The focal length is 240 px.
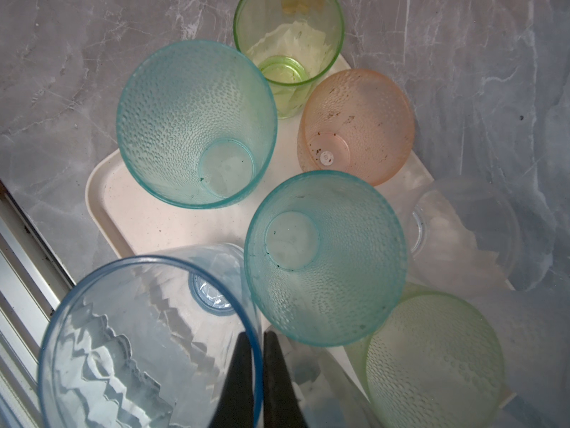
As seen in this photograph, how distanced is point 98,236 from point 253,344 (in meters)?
0.21

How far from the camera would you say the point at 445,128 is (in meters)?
0.26

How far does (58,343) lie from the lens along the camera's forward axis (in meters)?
0.09

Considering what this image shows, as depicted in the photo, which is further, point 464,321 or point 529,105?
point 529,105

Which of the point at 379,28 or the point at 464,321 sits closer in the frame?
the point at 464,321

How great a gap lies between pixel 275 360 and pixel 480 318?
0.13m

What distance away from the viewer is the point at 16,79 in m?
0.21

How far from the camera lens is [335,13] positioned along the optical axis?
0.520 feet

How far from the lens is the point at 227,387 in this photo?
67mm

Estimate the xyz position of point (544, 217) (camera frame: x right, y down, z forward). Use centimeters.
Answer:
(25.4, 0.2, 26.4)

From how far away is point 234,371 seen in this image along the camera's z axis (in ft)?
0.24

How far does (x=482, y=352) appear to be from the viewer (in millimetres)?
143

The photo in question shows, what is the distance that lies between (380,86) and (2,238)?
1.160 ft

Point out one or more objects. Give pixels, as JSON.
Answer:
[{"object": "blue glass", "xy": [135, 334]}]

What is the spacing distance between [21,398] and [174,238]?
0.20 m

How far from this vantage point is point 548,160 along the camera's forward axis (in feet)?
0.87

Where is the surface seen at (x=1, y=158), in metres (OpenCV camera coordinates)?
(-0.276, -0.050, 0.206)
